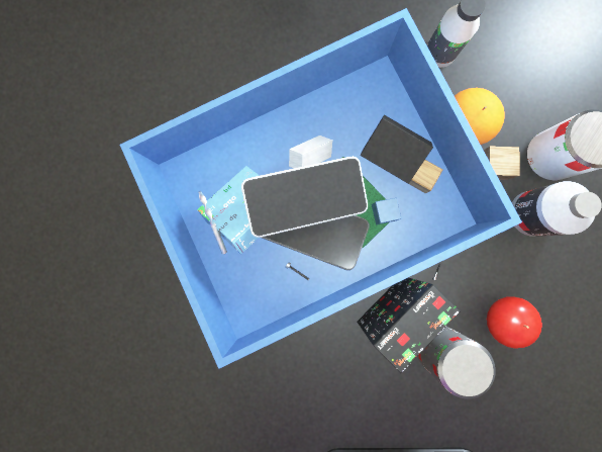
[request] Looking at this photo, what's the depth of the can at <577, 146>?
[reply] 57.9 cm.
[request] Work out how far the spot at pixel <307, 62> is from the camera's viewpoint.
[reply] 57.9 cm.
[request] Identify the one closer to the camera: the spot at pixel <286, 122> or the spot at pixel <441, 372>.
[reply] The spot at pixel <441, 372>.
[request] I'm wondering how far the spot at pixel <256, 248> is from the box at <396, 149>.
[reply] 24.4 cm.
[request] depth from camera for the box at <396, 149>
[reply] 60.6 cm.
[request] What is the distance between the camera and the block at <310, 152>?
[reply] 63.3 cm.
[request] Camera distance of the spot at pixel <256, 248>?
[reply] 68.5 cm.
